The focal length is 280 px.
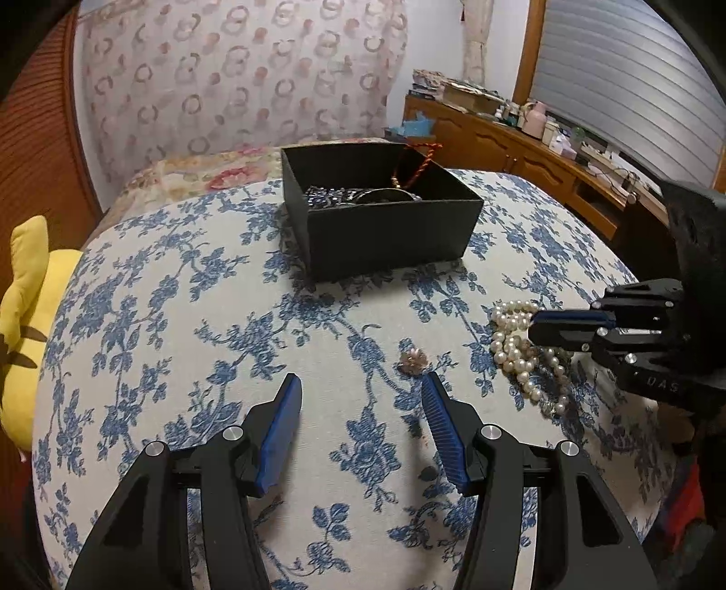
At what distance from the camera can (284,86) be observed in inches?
54.96

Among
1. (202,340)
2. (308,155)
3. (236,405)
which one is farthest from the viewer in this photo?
(308,155)

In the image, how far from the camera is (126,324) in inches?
5.77

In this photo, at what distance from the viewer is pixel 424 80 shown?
5.208 feet

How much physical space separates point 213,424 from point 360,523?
86mm

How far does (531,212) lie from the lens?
1.030 ft

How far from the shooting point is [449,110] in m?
1.454

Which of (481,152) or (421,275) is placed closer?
(421,275)

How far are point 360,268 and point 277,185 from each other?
17.0 cm

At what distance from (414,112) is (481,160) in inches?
31.23

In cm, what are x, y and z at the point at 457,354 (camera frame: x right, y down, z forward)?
(5.7, 2.8, 16.0)

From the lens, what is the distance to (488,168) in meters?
1.365

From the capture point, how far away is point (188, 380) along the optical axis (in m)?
0.131

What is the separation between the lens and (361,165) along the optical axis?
0.819 ft

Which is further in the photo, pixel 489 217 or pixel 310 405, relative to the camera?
pixel 489 217

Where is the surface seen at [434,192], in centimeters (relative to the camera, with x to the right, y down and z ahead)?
(6.3, -10.4, 22.8)

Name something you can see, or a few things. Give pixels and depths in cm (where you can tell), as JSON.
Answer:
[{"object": "ring-patterned curtain", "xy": [236, 68]}, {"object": "yellow plush toy", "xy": [27, 327]}, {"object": "cluttered wooden sideboard", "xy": [522, 150], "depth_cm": 111.8}, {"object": "bed", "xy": [191, 291], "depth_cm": 17.2}, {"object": "flowered pillow", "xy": [200, 175], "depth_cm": 93.6}]

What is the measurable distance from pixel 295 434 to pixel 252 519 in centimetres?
4.9
